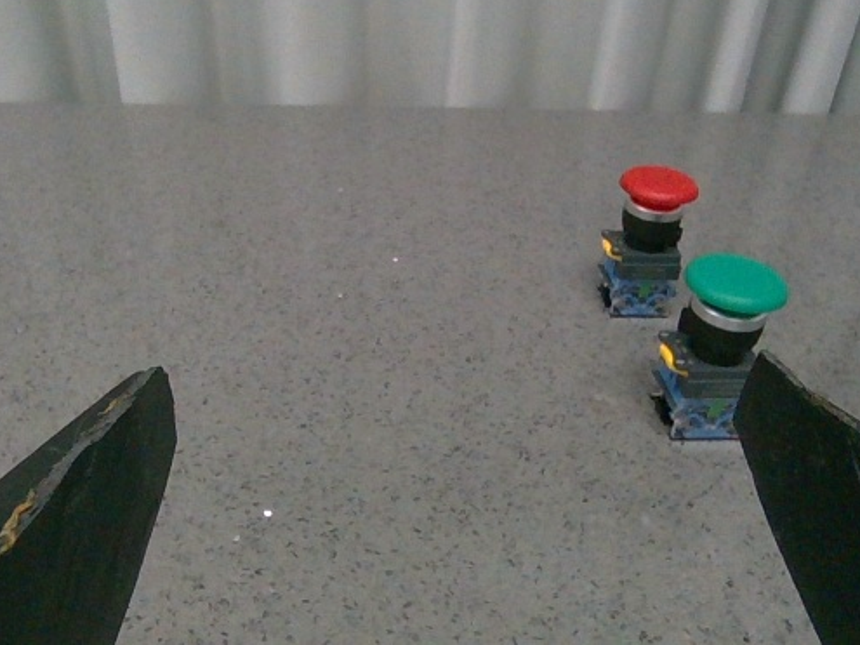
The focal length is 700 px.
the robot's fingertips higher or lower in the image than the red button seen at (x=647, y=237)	Lower
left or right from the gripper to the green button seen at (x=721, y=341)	Right
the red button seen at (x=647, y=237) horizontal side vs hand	Right
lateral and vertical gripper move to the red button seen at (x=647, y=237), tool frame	12.8 cm to the right / 10.8 cm down
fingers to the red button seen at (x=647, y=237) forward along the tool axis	23.1 cm
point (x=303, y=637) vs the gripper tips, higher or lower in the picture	Lower
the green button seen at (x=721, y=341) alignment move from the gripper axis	12.6 cm to the right / 10.3 cm down
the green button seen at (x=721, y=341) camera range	27.3 cm
